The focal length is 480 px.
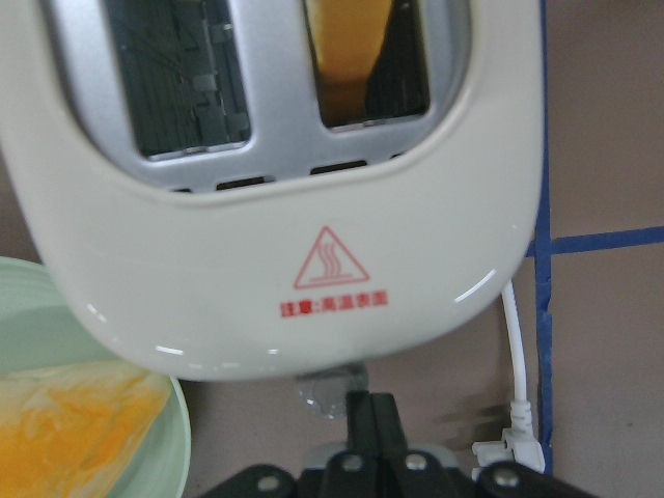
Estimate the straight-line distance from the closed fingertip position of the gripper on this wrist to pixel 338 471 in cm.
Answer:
5.1

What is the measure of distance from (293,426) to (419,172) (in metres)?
0.220

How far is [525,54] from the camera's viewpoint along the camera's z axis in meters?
0.109

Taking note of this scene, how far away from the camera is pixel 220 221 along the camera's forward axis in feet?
0.358

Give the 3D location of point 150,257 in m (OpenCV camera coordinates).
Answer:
(-0.043, 0.003, 0.109)

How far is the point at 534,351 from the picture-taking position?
0.964 ft

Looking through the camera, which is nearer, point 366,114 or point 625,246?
point 366,114

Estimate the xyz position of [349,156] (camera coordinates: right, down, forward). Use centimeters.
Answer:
(0.3, -2.1, 11.3)

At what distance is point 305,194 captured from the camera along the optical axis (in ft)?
0.361

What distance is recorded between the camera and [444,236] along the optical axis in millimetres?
114

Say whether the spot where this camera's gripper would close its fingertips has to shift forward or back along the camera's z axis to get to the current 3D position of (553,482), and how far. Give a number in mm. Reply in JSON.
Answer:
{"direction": "back", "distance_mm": 57}

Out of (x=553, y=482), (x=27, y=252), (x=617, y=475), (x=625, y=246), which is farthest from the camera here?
(x=617, y=475)

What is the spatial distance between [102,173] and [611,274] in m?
0.287

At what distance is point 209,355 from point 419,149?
2.73 inches

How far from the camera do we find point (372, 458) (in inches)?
4.59

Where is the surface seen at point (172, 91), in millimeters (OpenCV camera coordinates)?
(-45, -42, 131)

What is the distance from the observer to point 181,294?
111 millimetres

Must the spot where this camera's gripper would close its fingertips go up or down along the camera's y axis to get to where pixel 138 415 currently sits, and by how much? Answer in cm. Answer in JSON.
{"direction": "down", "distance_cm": 2.6}

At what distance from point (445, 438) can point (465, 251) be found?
22.0cm

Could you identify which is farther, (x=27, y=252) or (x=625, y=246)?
(x=625, y=246)

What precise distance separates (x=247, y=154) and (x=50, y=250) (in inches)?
1.97

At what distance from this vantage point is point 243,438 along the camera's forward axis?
0.285 m

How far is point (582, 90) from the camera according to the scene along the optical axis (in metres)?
0.269

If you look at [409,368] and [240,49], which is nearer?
[240,49]

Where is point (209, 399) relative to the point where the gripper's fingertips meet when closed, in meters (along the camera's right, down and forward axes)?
(-0.086, 0.030, 0.119)

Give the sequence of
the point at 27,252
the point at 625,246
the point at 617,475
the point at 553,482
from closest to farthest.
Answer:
the point at 553,482 → the point at 27,252 → the point at 625,246 → the point at 617,475

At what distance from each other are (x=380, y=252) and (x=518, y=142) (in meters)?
0.041
